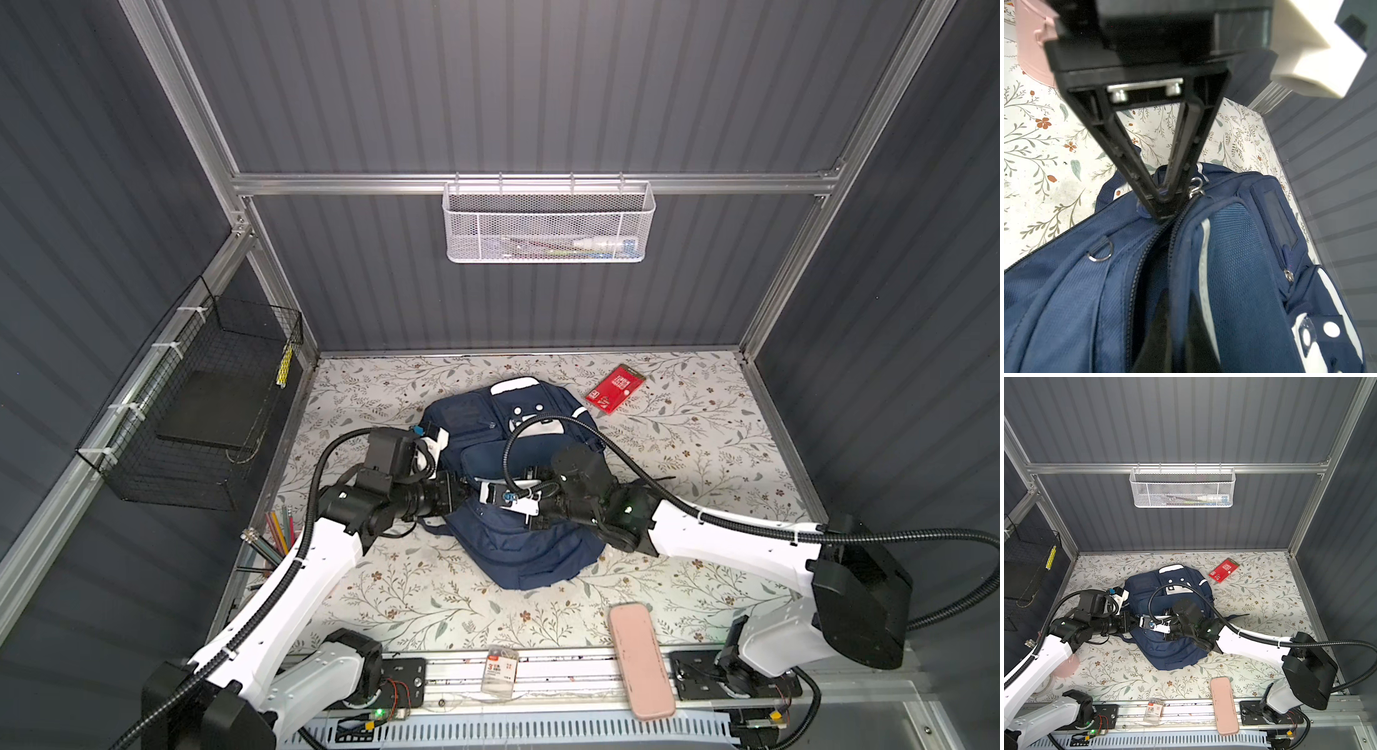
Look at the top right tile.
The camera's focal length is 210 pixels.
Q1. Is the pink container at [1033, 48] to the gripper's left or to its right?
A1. Left.

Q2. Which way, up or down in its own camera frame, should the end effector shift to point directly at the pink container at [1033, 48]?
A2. Up.

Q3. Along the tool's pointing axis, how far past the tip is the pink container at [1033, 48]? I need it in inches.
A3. 10.5 inches.

